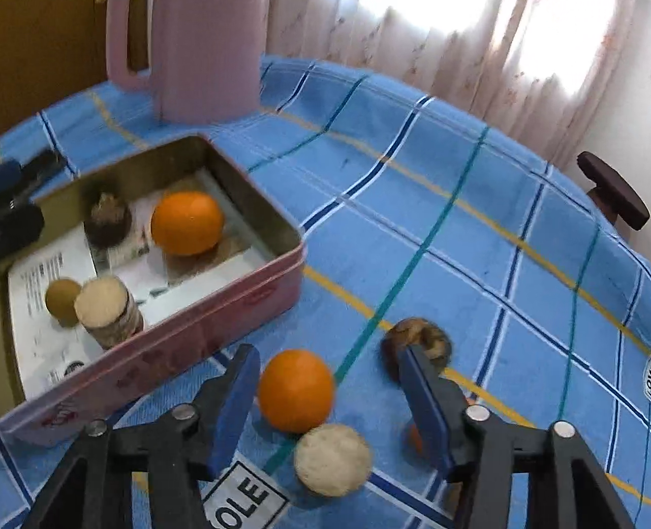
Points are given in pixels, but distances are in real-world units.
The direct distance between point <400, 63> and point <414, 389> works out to 46.6 inches.
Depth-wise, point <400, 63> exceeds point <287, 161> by 26.4 inches.
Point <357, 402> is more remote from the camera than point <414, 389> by 2.3 inches.
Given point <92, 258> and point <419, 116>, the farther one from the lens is point <419, 116>.
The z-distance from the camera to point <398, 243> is 9.1 inches.
